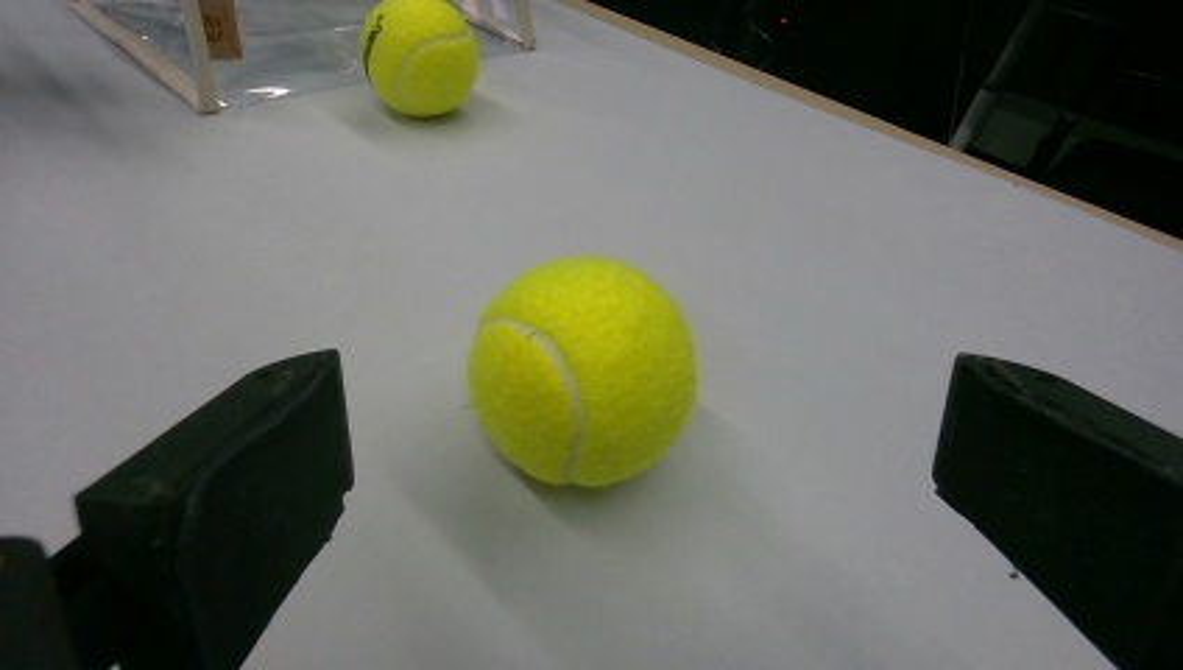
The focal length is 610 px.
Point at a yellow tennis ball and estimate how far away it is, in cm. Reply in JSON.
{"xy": [419, 57], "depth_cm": 32.3}
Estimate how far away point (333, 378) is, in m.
0.08
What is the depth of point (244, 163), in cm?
30.2
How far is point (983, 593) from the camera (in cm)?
17.7
